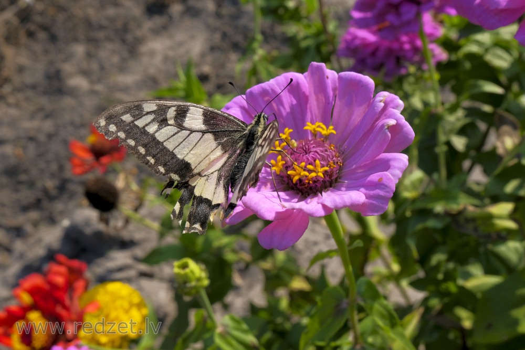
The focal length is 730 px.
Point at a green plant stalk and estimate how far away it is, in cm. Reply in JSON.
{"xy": [438, 106], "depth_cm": 25.5}
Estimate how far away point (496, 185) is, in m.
0.246
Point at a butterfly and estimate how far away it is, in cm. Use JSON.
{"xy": [195, 152], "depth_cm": 20.7}
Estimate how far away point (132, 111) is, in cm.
20.4
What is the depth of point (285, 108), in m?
0.215
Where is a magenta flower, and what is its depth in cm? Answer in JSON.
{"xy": [323, 151], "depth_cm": 21.0}
